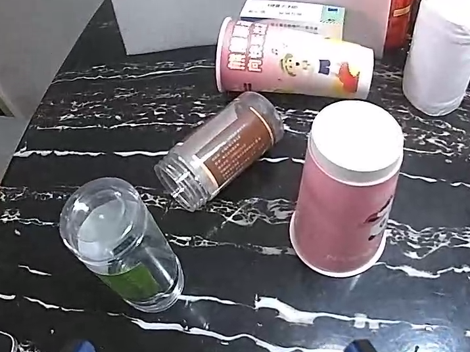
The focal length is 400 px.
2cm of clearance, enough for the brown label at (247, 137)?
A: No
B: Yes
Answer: A: No
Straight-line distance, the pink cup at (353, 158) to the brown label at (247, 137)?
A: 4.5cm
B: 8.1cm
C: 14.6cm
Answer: C: 14.6cm
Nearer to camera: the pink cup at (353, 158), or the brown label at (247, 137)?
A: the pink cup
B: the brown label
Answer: A: the pink cup
